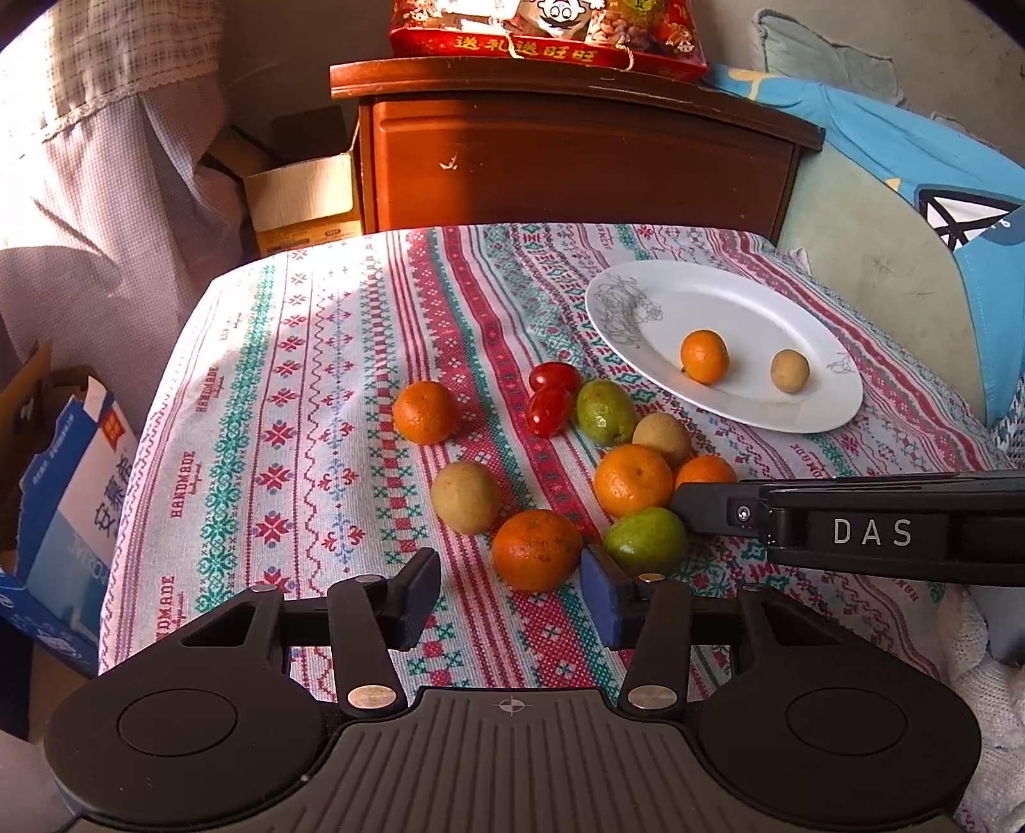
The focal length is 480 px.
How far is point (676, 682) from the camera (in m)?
0.064
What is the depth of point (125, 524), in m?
0.167
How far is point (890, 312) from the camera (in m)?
0.344
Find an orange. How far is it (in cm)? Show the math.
Pixel: (537, 548)
Endpoints: (537, 509), (537, 593)
Apparent size = 593 - 509 = 84 px
True size ~ 2.9 cm
Depth = focal length * true size / apparent size = 480 * 2.9 / 84 = 16.6 cm
